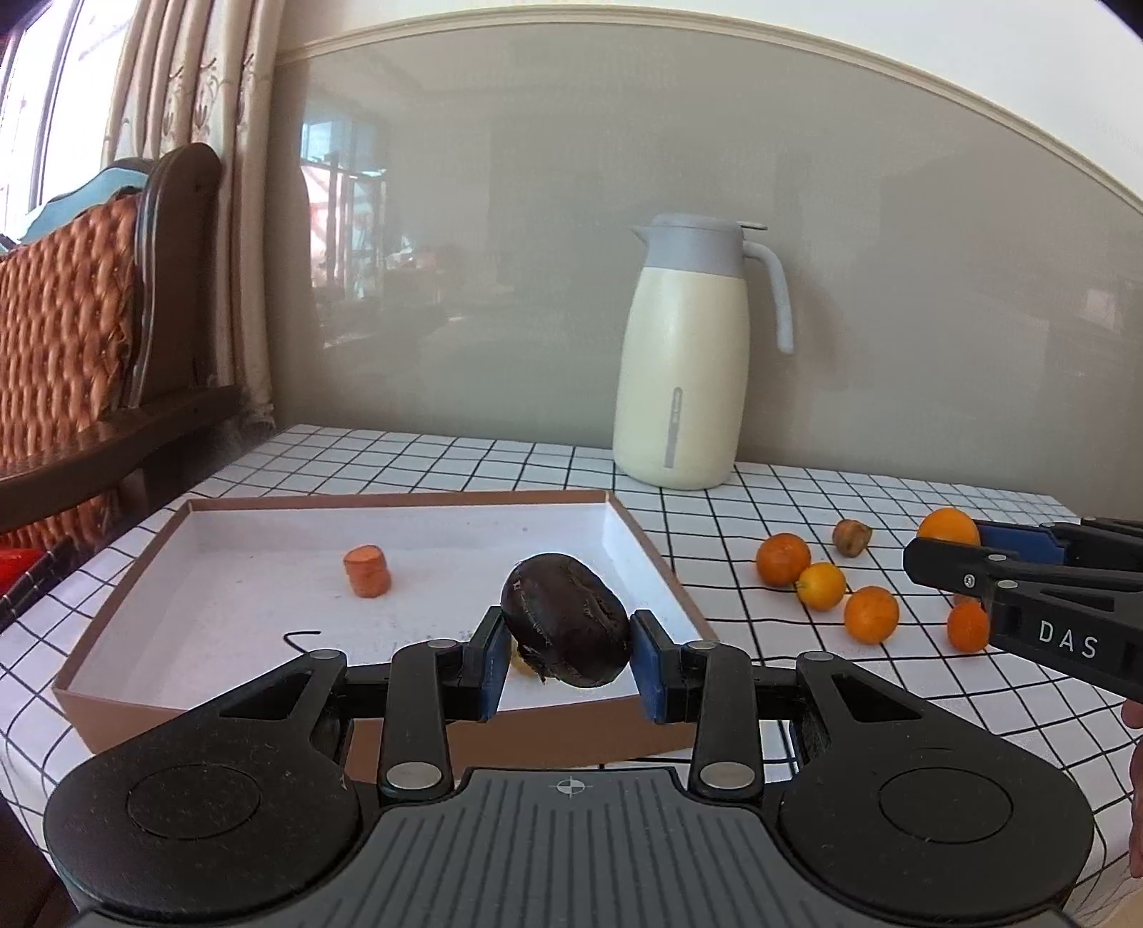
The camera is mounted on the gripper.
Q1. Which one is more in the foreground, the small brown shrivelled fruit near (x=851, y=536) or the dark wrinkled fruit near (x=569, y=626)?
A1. The dark wrinkled fruit

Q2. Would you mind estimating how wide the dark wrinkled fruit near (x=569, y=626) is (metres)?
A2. 0.028 metres

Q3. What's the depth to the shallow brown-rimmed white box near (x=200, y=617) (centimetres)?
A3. 27.9 centimetres

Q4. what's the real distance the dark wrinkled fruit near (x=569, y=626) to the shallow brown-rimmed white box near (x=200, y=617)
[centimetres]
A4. 28.6 centimetres

